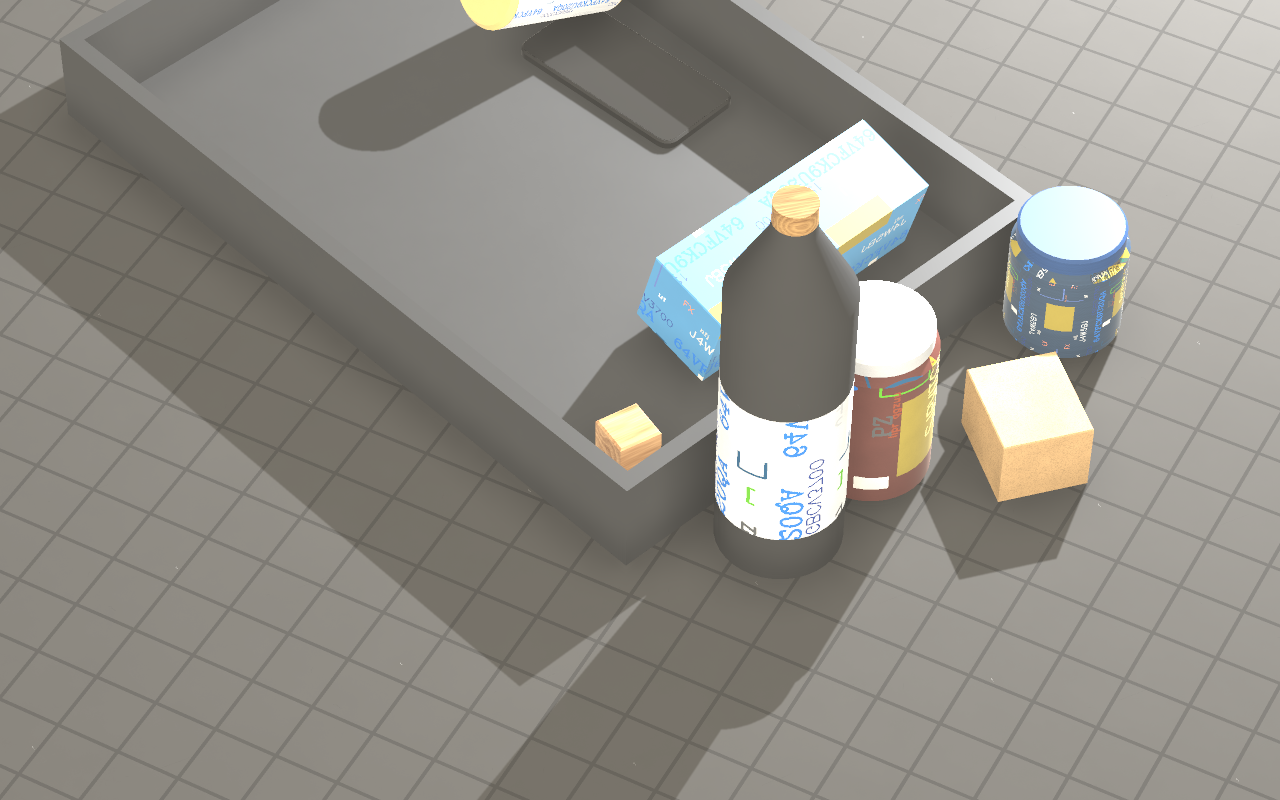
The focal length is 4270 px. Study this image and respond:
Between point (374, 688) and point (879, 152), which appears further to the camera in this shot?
point (879, 152)

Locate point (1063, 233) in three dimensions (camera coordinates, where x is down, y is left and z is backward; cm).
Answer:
(-11.5, -29.2, -294.7)

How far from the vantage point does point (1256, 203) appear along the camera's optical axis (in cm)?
310.9

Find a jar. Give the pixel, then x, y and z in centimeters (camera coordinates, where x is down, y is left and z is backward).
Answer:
[892,392], at (-0.5, -16.7, -282.3)

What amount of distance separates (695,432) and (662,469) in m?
0.038

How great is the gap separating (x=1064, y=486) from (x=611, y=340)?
13.28 inches

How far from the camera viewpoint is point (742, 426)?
2765 millimetres

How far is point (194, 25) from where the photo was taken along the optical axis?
125.43 inches

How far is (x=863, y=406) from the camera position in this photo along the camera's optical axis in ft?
9.293

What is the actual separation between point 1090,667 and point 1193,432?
227mm

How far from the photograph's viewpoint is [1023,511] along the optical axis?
2.904 meters

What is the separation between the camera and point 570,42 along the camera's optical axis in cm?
320.2

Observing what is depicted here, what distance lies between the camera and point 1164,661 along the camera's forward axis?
2.816m

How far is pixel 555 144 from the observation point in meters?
3.139

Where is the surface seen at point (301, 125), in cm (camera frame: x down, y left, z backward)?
(-20.2, 24.9, -314.9)

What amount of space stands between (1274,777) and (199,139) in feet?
2.904

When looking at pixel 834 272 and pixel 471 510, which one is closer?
pixel 834 272

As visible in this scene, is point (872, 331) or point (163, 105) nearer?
point (872, 331)
